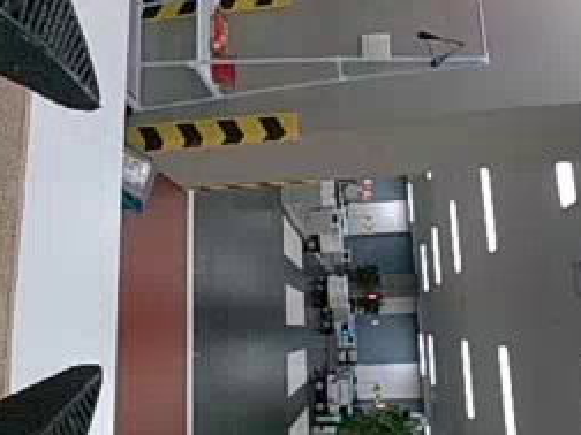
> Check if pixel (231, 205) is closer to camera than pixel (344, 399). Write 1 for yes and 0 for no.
1
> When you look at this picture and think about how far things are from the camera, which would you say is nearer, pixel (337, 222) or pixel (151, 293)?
Pixel (151, 293).
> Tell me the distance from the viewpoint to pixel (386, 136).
Approx. 2.30 metres.
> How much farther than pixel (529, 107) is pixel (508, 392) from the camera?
Approx. 3.72 metres.
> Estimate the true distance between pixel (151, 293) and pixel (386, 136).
Approx. 1.41 metres.
